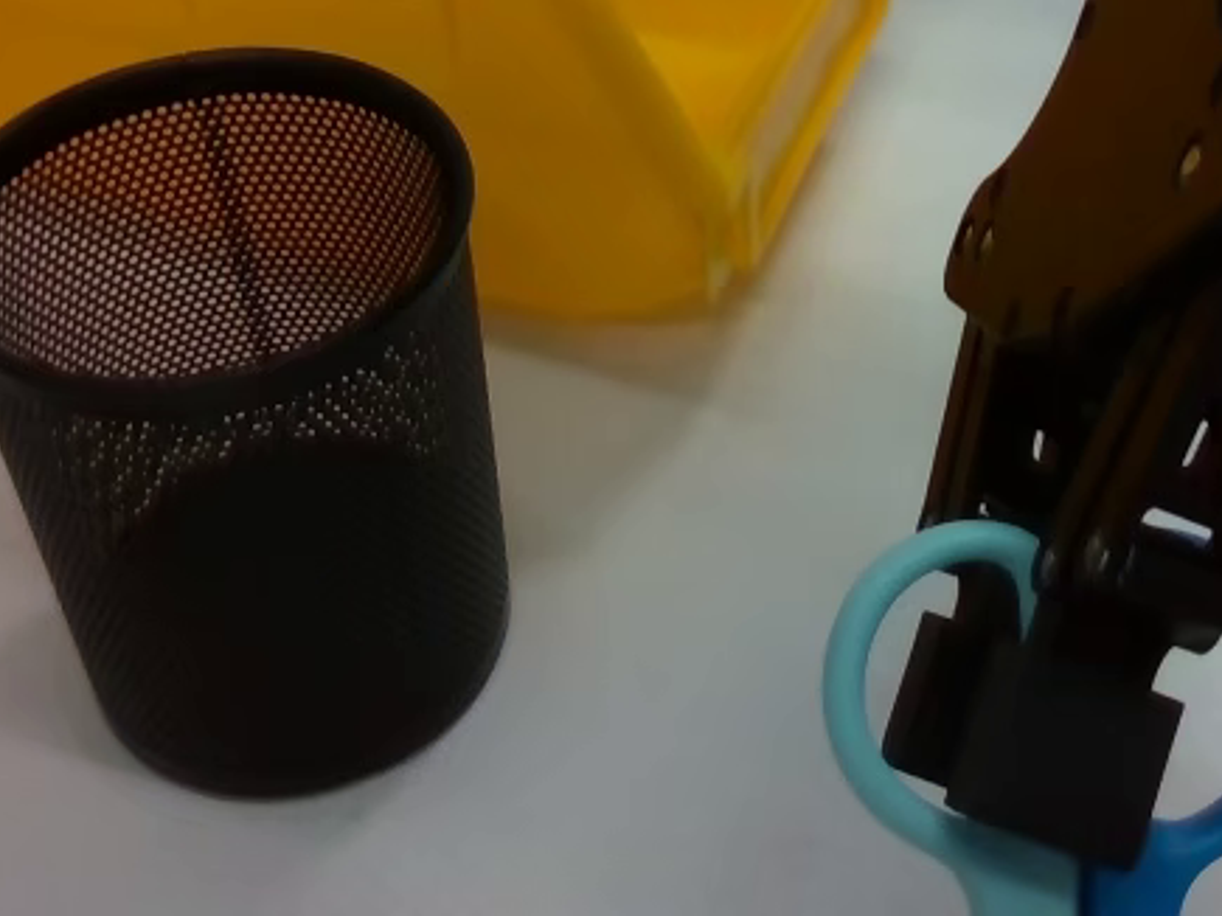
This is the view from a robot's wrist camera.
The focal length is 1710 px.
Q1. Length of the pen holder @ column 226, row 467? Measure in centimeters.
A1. 13.0cm

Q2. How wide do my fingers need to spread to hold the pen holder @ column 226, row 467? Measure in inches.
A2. 3.0in

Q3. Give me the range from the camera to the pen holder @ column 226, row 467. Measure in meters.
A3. 0.249m

